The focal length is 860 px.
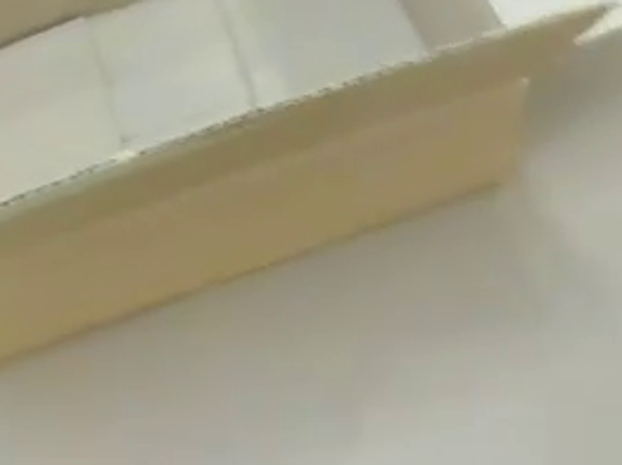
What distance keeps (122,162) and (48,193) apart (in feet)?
0.10

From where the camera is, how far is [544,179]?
0.53m

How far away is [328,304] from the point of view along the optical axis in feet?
1.64

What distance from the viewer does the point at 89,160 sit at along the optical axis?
56.0 centimetres

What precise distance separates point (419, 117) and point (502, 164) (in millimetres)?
101

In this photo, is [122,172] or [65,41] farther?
[65,41]

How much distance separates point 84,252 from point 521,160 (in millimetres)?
279

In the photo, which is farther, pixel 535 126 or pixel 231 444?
pixel 535 126

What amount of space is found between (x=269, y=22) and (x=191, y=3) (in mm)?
65

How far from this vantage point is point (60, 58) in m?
0.61

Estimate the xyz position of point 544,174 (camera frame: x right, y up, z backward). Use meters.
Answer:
(0.148, 0.038, -0.534)

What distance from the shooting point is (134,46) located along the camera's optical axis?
0.61m

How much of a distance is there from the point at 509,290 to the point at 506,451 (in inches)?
3.86

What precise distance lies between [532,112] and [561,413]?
20.7 cm

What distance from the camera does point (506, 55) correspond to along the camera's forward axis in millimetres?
358

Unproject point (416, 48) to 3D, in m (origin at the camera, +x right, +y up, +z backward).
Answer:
(0.073, 0.129, -0.588)

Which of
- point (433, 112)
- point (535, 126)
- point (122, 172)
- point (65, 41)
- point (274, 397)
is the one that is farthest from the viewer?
point (65, 41)

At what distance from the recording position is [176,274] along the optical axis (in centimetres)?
48.0

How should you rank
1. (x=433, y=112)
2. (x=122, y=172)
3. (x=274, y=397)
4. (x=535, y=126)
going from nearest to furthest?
1. (x=122, y=172)
2. (x=433, y=112)
3. (x=274, y=397)
4. (x=535, y=126)

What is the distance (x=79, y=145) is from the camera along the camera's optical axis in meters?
0.57

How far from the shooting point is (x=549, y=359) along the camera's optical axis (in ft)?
1.55

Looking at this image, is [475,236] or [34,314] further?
[475,236]

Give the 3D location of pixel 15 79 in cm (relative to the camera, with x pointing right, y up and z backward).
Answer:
(-21.8, 11.3, -60.3)
